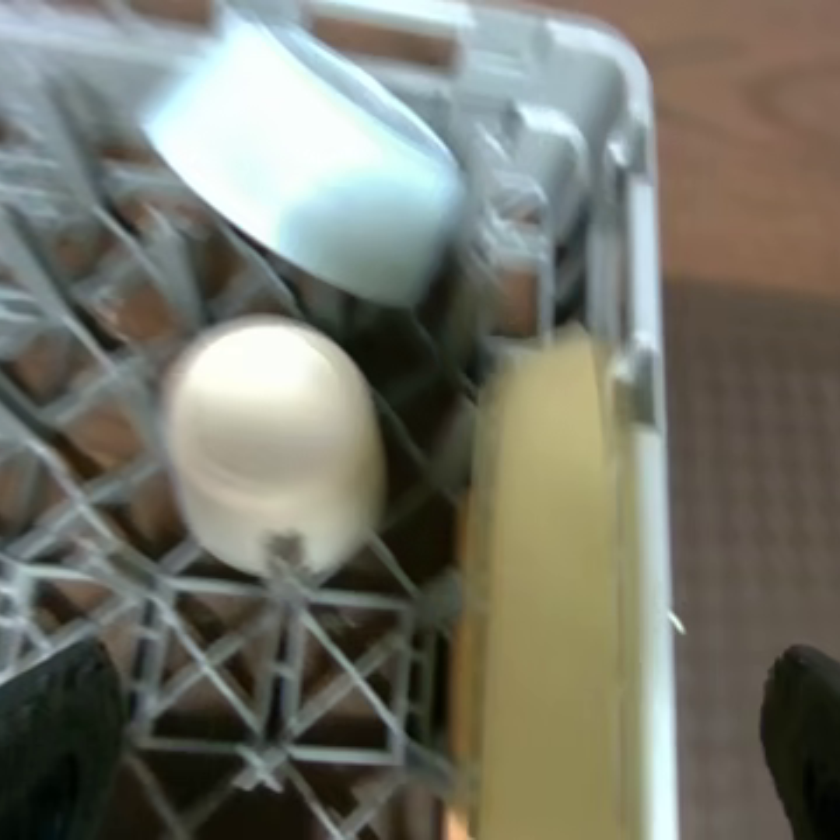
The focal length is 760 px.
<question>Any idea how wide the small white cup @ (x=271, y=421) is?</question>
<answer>5.7 cm</answer>
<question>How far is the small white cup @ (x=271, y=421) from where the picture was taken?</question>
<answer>21.0 cm</answer>
